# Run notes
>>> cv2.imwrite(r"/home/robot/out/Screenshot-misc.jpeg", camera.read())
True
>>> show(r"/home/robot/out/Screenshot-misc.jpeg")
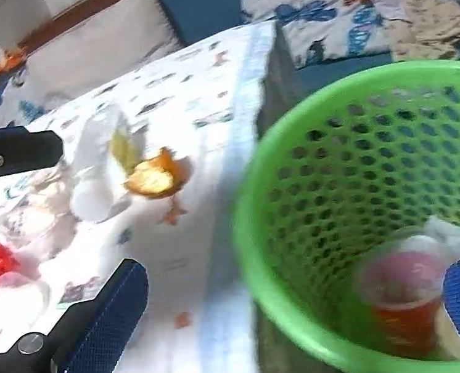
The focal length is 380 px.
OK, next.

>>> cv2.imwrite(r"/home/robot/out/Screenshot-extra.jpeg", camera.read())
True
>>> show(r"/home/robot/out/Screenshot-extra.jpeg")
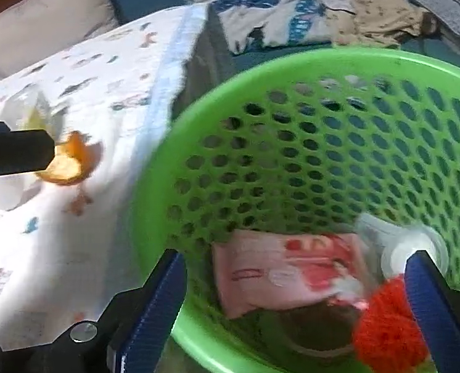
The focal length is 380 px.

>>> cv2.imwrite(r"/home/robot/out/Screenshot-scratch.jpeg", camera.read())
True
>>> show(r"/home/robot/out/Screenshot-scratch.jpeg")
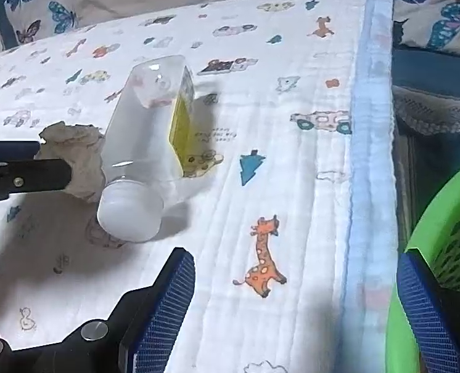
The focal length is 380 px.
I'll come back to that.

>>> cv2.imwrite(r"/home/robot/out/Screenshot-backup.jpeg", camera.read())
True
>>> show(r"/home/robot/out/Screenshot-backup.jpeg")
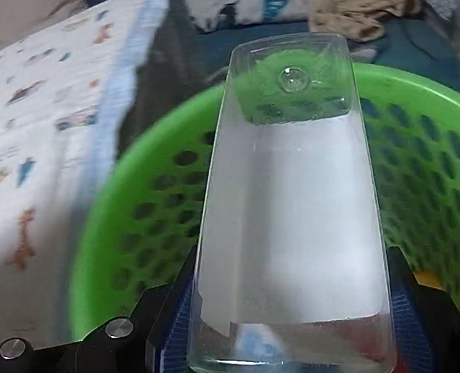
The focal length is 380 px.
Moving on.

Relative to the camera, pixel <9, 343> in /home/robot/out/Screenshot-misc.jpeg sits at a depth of 28cm.
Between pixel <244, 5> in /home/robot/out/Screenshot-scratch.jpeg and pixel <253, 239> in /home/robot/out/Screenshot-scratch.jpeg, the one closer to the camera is pixel <253, 239> in /home/robot/out/Screenshot-scratch.jpeg.
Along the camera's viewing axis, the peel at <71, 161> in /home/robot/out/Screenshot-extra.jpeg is 29cm out.
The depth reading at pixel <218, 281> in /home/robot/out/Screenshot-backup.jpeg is 11cm.
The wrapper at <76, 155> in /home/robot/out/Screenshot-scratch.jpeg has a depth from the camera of 24cm.
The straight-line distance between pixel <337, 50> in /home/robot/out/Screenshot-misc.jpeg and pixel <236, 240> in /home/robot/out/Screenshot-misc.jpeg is 93cm.
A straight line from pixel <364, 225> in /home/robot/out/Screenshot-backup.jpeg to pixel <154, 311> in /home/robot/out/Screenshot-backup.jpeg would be 7cm long.
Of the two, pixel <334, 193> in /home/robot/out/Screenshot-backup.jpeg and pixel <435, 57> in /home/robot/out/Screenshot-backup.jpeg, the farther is pixel <435, 57> in /home/robot/out/Screenshot-backup.jpeg.
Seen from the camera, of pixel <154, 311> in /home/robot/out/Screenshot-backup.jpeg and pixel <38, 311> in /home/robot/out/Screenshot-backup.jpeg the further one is pixel <38, 311> in /home/robot/out/Screenshot-backup.jpeg.
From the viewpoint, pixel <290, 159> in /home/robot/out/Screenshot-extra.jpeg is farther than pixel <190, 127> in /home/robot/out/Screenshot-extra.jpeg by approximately 8cm.
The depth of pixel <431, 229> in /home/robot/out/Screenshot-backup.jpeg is 28cm.
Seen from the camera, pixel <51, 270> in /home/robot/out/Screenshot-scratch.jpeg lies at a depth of 24cm.
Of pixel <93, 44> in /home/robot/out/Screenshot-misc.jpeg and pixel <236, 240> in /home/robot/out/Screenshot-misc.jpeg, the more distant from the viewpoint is pixel <93, 44> in /home/robot/out/Screenshot-misc.jpeg.
